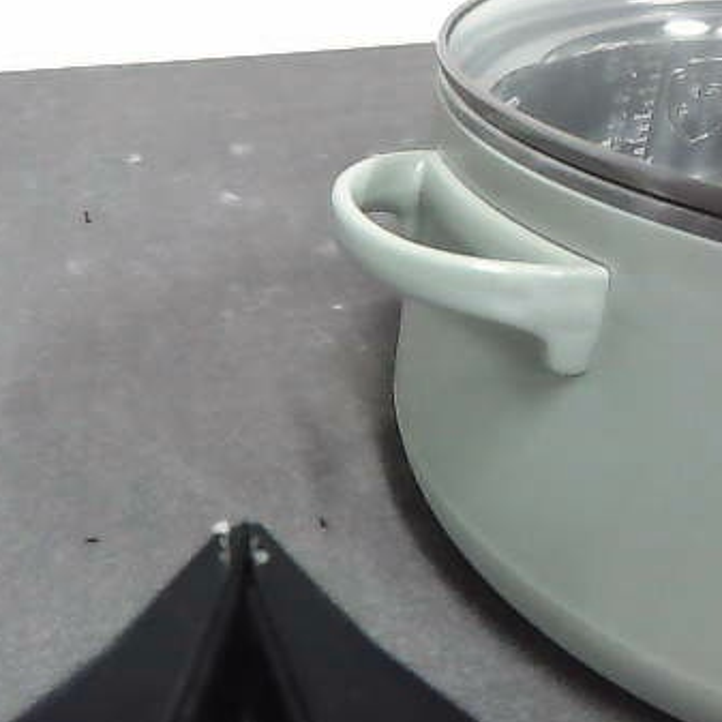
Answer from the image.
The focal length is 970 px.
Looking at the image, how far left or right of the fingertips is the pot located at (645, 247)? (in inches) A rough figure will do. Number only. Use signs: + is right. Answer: +3
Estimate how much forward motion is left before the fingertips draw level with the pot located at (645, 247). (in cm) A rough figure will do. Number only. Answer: 6
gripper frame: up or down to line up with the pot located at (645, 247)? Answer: up
